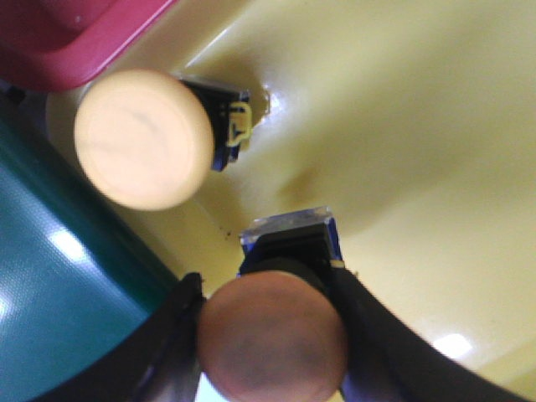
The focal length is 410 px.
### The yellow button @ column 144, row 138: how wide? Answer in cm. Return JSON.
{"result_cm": 3.9}

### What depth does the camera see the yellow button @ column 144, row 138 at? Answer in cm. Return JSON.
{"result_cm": 11.3}

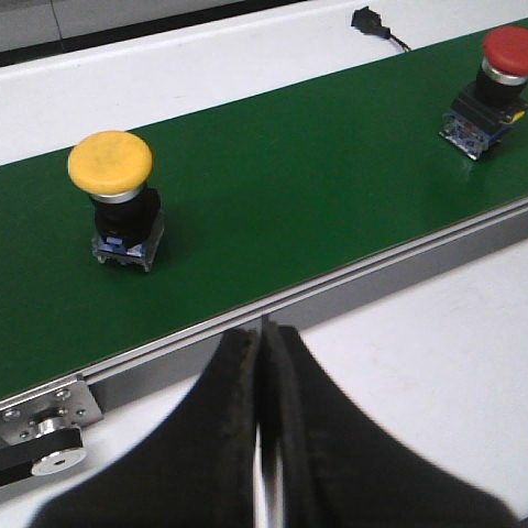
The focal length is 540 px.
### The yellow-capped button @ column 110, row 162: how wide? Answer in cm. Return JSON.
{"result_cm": 3.7}

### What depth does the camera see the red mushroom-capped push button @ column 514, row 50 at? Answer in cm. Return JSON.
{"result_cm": 30.1}

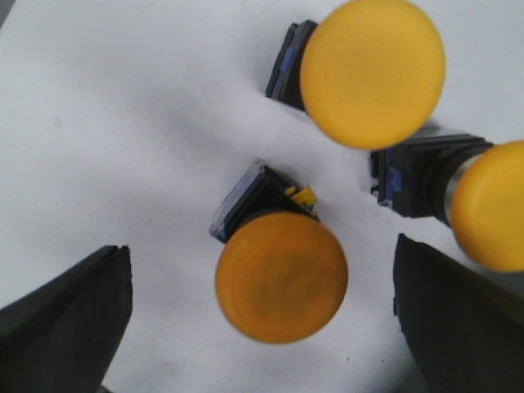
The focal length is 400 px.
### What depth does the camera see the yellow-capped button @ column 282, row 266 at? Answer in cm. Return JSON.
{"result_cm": 11.2}

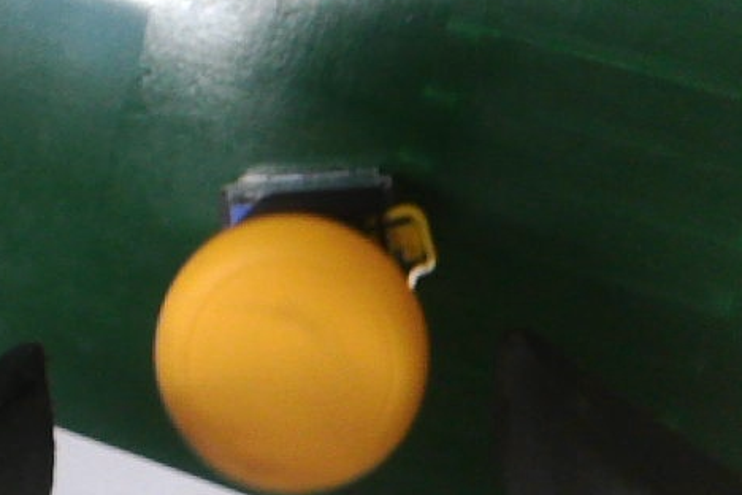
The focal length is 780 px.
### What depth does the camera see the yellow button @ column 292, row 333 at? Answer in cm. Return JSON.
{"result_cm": 10.6}

